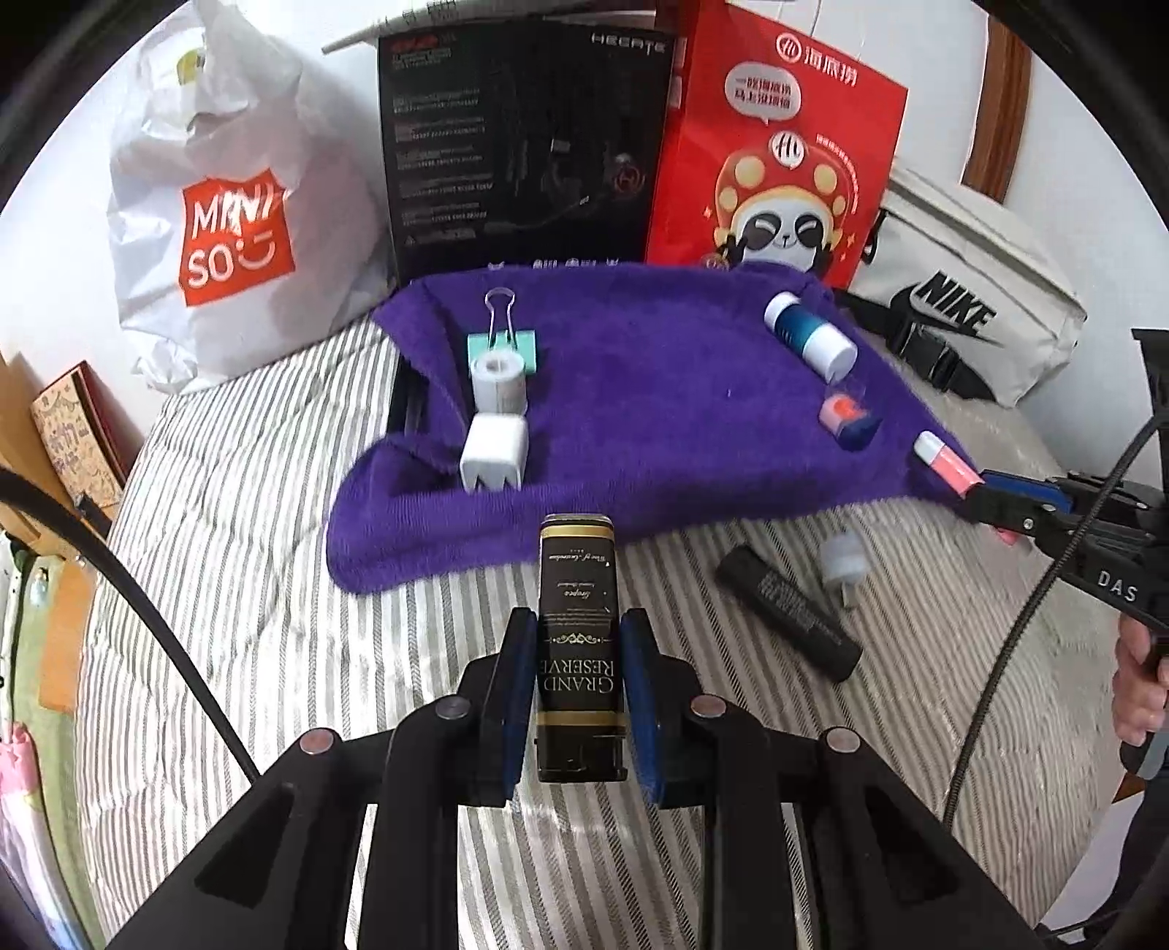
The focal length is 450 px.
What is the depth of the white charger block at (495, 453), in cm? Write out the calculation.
Real size: about 2.8 cm
Opposite edges: (462, 451), (526, 456)
Size in pixels = sqrt((526 - 462)^2 + (456 - 451)^2) = 64 px
Distance = focal length * real size / size in pixels = 450 * 2.8 / 64 = 19.7 cm
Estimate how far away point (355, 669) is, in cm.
16.0
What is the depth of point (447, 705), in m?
0.08
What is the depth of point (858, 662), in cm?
17.1
